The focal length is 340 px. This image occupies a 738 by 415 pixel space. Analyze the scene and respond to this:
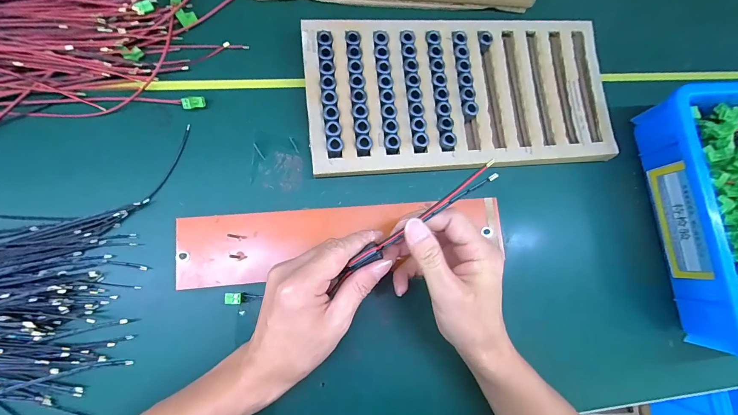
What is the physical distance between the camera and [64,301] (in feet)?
1.051

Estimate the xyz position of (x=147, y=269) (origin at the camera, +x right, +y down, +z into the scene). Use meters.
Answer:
(-0.222, 0.062, 0.340)

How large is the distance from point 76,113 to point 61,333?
224 millimetres

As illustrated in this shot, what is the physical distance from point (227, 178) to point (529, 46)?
39.3 centimetres

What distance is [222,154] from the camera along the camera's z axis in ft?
1.222

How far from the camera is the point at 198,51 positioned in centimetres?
38.6

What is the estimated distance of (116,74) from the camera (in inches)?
14.13

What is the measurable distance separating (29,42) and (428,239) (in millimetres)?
434

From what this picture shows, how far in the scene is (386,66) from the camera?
1.252 feet

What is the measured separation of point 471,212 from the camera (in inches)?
15.52

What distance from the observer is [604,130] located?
1.365 ft

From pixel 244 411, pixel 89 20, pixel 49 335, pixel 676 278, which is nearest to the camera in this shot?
pixel 244 411

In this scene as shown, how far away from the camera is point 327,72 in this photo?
37.2cm

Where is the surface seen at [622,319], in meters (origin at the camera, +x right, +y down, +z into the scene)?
(0.315, 0.139, 0.423)

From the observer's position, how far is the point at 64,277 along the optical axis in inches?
12.75

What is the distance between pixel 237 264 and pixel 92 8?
314mm

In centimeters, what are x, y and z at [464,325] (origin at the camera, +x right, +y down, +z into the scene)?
(7.6, 9.4, 27.3)

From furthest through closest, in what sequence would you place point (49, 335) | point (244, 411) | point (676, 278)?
point (676, 278) → point (49, 335) → point (244, 411)

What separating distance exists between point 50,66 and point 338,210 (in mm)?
329

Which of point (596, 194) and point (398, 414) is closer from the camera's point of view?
point (398, 414)

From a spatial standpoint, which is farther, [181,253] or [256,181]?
[256,181]

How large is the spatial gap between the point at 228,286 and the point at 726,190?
0.534 meters
